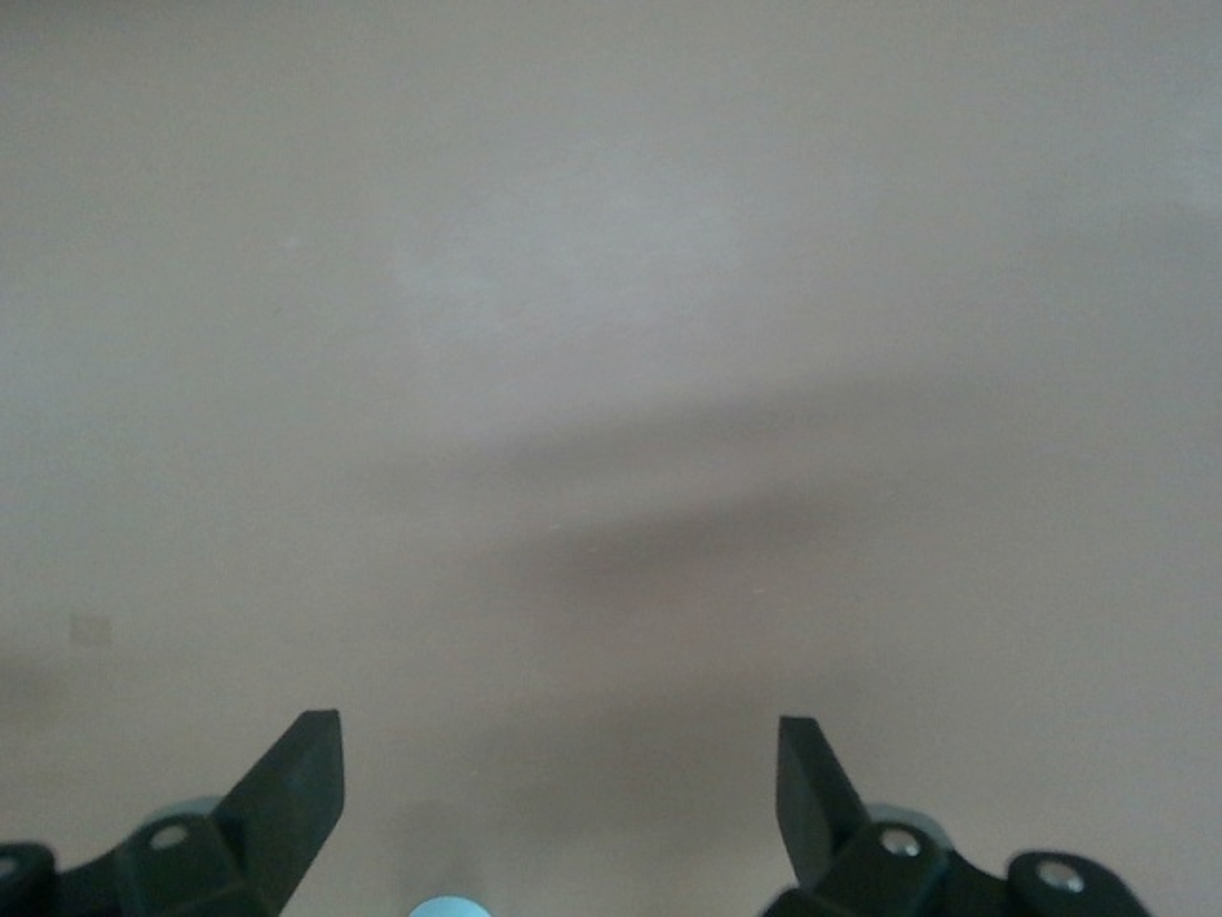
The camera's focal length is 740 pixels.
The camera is 513 mm above the work surface.
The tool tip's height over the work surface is 361 mm.
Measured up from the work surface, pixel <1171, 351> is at 0 mm.
